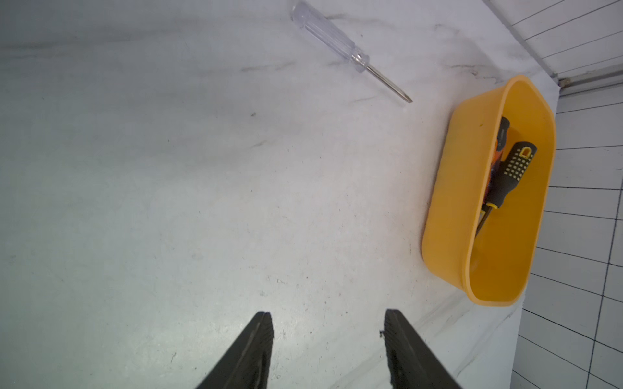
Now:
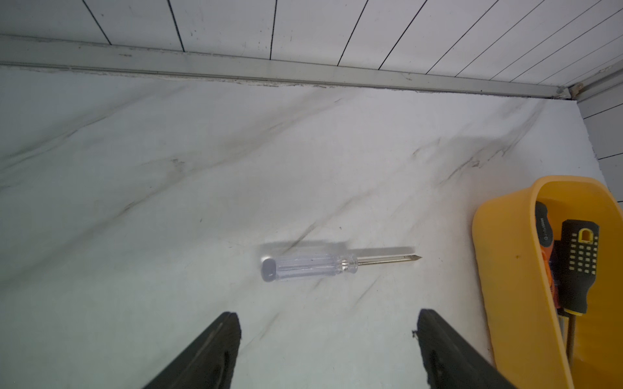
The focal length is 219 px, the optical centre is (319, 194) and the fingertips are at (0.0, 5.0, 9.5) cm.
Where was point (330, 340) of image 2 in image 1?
[326, 112]
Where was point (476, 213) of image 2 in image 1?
[458, 106]
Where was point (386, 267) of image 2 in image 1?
[385, 92]
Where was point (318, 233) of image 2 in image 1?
[343, 25]
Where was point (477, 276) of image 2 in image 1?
[440, 151]
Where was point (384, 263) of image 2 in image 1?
[385, 85]
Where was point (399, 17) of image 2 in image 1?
out of view
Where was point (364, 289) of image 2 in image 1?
[362, 97]
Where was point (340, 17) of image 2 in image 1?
out of view
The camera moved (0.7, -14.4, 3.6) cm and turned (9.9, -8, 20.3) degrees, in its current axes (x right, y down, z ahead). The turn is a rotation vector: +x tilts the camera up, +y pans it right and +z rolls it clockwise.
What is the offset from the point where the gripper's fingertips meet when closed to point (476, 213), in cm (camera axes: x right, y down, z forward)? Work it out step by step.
Match in image 1: (458, 106)
Lens distortion: small
Corrected for the turn = (458, 106) rotated by (-9.9, 8, -20.3) degrees = (457, 93)
Parallax in y = 93 - 213 = -120 px
Pixels from centre = 93 - 194 = -101 px
Depth = (focal length · move down - pixels from centre · move ahead) / parallax = (219 · (-14.4) - (-101) · 3.6) / (-120) = (-3153.6 - (-363.6)) / (-120) = -2790 / (-120) = 23.2 cm
Right of the camera ≈ 16.5 cm
Down from the camera ≈ 1.8 cm
From the fingertips = (right, down, depth) - fingertips = (16.5, 1.8, 23.2) - (0.0, 5.0, 9.5) = (16.5, -3.2, 13.7) cm
Would the fingertips close on that exact spot? no
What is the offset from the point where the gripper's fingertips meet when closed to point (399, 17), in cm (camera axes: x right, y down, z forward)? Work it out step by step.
Match in image 1: out of view, so can't triangulate
Estimated depth ≈ 21.3 cm
Right of the camera ≈ 7.7 cm
Down from the camera ≈ -16.2 cm
From the fingertips = (right, down, depth) - fingertips = (7.7, -16.2, 21.3) - (0.0, 5.0, 9.5) = (7.7, -21.2, 11.8) cm
Would the fingertips close on that exact spot? no
